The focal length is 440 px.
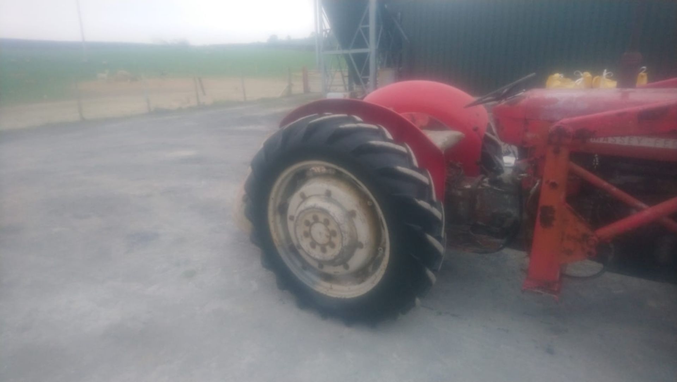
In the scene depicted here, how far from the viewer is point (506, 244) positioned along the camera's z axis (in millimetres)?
2373

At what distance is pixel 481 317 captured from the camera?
233 centimetres

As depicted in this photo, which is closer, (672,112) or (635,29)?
(672,112)

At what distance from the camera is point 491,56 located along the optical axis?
1019 cm

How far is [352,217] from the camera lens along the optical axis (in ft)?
7.18

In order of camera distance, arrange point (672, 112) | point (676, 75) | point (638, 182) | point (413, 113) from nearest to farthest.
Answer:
1. point (672, 112)
2. point (638, 182)
3. point (413, 113)
4. point (676, 75)

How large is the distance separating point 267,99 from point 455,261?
14191 millimetres

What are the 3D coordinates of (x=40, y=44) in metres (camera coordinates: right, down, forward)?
(-20.82, -10.23, 30.75)

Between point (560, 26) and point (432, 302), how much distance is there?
904cm

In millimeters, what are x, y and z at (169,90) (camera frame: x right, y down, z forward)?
(-7863, -4648, 20406)

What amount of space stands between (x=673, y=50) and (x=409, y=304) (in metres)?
9.65

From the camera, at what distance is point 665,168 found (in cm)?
202

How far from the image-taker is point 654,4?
28.2 ft

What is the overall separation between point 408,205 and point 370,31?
32.8ft

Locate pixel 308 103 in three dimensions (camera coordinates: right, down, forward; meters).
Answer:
(-0.17, -0.50, 2.52)

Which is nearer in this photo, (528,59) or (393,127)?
(393,127)

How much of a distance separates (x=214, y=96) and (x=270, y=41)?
63.6m

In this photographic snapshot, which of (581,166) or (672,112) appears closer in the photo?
(672,112)

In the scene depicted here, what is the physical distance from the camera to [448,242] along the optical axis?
2471 millimetres

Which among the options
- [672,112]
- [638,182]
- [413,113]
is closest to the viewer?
[672,112]

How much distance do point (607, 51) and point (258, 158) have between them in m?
9.55

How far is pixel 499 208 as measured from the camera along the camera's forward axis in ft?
7.74

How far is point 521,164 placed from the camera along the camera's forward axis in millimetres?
2424
